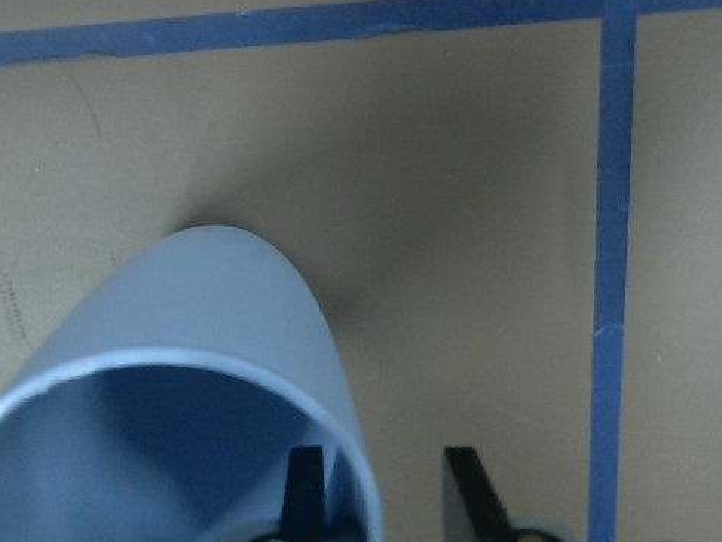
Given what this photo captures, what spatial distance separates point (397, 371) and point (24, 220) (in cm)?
12.8

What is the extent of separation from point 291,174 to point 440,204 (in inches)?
1.83

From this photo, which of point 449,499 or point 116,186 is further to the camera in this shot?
point 116,186

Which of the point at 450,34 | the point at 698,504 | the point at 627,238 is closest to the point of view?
the point at 450,34

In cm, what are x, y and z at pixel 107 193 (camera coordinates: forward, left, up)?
(20.8, 7.8, 2.4)

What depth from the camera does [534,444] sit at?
240 millimetres

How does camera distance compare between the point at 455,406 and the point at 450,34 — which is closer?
the point at 450,34

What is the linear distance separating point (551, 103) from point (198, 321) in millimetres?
123

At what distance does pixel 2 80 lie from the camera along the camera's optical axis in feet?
0.644

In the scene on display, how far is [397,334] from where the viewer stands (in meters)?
0.226

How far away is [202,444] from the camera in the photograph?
20.6cm

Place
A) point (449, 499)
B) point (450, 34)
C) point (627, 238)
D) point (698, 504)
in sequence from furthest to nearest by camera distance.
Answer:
point (698, 504) → point (627, 238) → point (450, 34) → point (449, 499)

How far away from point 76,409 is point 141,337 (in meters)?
0.062

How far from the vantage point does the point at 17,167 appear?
0.672 ft

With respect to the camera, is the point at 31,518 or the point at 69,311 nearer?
the point at 31,518

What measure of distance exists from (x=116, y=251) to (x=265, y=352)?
9.8 centimetres

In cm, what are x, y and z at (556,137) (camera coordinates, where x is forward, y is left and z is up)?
(20.5, -5.8, 4.0)

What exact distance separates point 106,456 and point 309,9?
0.136 meters

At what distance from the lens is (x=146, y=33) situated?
7.59 inches

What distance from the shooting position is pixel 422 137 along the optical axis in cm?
20.5

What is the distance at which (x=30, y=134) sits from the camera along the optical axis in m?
0.202

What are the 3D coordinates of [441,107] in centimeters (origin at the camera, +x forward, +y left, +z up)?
(20.2, -2.4, 4.8)

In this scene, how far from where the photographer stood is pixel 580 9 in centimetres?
19.4
